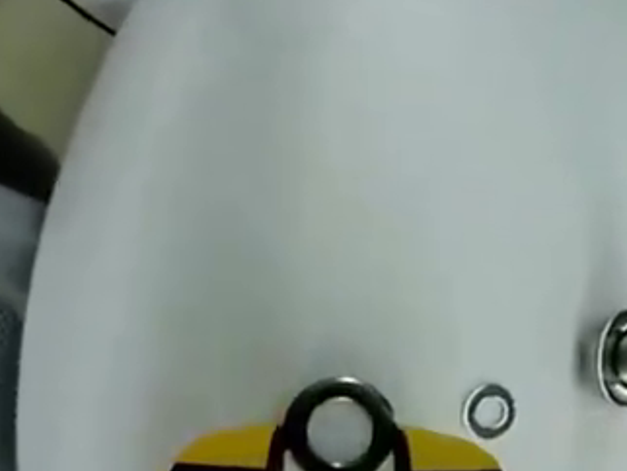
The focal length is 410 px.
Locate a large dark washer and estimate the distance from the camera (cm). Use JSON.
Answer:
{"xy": [341, 431], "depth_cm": 12.2}

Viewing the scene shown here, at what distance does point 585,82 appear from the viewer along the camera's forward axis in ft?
0.527

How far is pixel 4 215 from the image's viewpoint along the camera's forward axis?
0.450 feet

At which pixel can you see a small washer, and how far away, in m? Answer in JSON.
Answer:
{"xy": [487, 411], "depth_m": 0.122}

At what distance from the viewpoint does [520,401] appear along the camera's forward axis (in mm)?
122

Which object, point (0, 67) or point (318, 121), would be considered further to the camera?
point (0, 67)

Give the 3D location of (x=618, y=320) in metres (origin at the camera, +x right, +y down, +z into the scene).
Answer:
(0.108, 0.029, 0.116)

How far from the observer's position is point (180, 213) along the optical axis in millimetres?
145

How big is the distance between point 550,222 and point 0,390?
24.0cm

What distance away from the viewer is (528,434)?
0.119 meters

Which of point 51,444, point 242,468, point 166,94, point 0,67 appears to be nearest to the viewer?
point 242,468

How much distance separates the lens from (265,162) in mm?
150

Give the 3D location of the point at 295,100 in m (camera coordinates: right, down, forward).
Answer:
(-0.007, -0.054, 0.158)

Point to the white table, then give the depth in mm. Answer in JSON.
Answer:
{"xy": [330, 129], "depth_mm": 153}

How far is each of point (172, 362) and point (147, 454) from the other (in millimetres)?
35

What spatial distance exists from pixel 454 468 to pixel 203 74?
6.58 inches

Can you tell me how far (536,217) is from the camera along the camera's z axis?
0.464 feet

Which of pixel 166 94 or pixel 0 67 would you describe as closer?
pixel 166 94

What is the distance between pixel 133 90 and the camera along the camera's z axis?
163 millimetres

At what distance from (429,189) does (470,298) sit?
0.042m
